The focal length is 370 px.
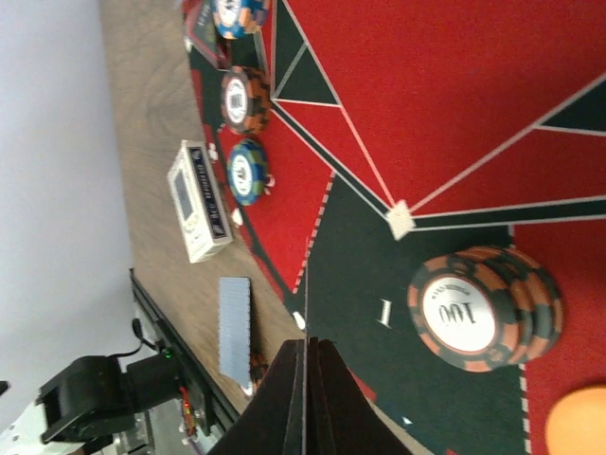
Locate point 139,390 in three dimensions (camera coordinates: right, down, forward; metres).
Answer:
(-0.198, 0.200, 0.450)

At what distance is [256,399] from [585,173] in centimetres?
10.3

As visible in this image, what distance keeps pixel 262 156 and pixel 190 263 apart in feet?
0.700

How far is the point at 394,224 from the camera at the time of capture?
0.158 m

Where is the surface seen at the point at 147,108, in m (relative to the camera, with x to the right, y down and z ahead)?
(-0.182, -0.141, 0.435)

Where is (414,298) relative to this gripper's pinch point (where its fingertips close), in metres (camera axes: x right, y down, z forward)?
(0.041, -0.008, 0.043)

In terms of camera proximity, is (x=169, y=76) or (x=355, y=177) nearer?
(x=355, y=177)

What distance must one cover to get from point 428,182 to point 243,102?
0.126 meters

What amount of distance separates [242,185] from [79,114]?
20.96 inches

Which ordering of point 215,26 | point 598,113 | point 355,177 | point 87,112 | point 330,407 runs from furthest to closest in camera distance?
point 87,112, point 215,26, point 355,177, point 598,113, point 330,407

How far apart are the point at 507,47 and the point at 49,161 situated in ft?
2.287

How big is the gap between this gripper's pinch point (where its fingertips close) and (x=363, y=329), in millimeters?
97

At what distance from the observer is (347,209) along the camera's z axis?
7.12 inches

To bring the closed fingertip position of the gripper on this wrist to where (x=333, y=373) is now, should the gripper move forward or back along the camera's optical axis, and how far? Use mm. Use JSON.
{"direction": "back", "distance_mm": 24}

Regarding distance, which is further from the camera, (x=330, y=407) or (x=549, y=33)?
(x=549, y=33)

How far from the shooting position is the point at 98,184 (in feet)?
2.168

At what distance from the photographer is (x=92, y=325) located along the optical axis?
71.4cm

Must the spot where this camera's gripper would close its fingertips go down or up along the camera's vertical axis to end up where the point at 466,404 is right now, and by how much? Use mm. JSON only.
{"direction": "down", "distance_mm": 35}

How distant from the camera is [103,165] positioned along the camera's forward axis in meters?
0.660

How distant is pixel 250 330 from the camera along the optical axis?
0.305 m

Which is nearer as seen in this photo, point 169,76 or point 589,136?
point 589,136

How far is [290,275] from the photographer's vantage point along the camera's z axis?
234mm

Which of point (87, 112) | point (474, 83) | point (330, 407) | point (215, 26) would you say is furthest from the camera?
point (87, 112)

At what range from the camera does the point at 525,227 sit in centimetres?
11.5

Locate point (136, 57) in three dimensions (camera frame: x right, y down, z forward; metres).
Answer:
(-0.195, -0.202, 0.436)

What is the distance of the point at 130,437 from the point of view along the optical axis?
2.675 ft

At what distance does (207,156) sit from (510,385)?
0.262 m
